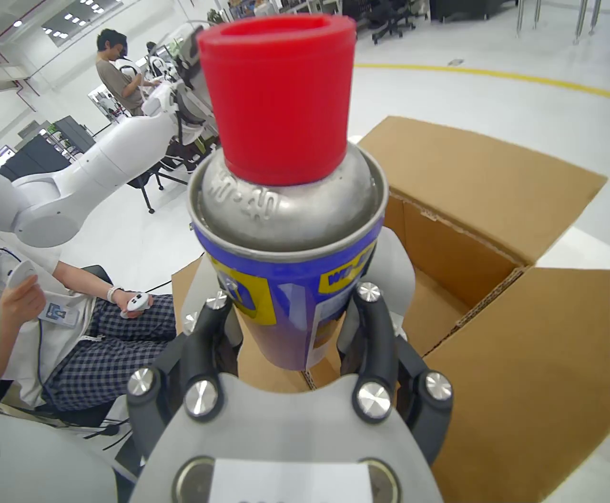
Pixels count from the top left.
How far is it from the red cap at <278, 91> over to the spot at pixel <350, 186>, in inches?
1.2
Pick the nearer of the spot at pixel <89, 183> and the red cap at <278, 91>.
red cap at <278, 91>
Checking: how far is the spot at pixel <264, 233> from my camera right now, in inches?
2.4
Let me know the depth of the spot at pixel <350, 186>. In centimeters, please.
6.6
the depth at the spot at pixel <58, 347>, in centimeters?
60.3
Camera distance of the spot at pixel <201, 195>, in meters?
0.073
